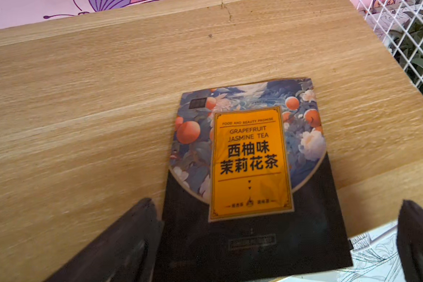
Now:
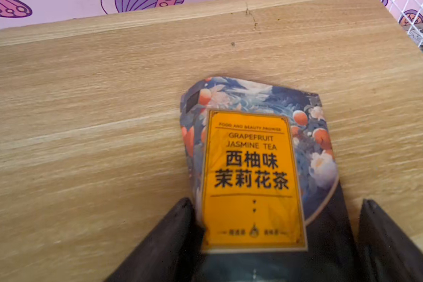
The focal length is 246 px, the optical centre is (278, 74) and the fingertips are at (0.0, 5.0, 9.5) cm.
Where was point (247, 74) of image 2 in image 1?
[224, 62]
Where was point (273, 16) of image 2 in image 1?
[246, 8]
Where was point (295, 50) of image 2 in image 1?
[267, 38]
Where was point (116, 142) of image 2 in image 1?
[109, 127]
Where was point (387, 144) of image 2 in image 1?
[343, 113]
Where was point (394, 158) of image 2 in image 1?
[348, 124]
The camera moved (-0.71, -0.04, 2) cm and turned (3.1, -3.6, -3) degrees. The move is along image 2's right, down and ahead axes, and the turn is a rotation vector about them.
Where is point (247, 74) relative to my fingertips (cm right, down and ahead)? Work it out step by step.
Same point in image 1: (224, 62)
Lens distortion: small
Without the rotation = (224, 62) rotated by (-3.1, 3.6, 3) degrees = (240, 73)
Disparity in x = 240 - 247 = -7 px, too small to triangulate
Estimated depth ~ 14.8 cm
Right of the camera = (x - centre x) * depth / focal length = (247 - 278) * 14.8 / 246 = -1.9 cm
Down from the camera = (y - centre y) * depth / focal length = (74 - 74) * 14.8 / 246 = 0.0 cm
From the fingertips = (right, down, depth) - fingertips = (-1.9, 0.0, 14.8) - (0.0, 5.0, 9.5) = (-1.9, -5.0, 5.3) cm
Would the fingertips close on that exact spot? no
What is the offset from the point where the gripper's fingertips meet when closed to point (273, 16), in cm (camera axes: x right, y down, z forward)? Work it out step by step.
Same point in image 1: (246, 8)
Lens distortion: small
Without the rotation = (246, 8) rotated by (-3.1, 3.6, 3) degrees = (265, 21)
Disparity in x = 265 - 273 = -8 px, too small to triangulate
Estimated depth ~ 18.3 cm
Right of the camera ~ -0.4 cm
Down from the camera ~ -4.0 cm
From the fingertips = (right, down, depth) - fingertips = (-0.4, -4.0, 18.3) - (0.0, 5.0, 9.5) = (-0.4, -9.0, 8.8) cm
Would the fingertips close on that exact spot? no
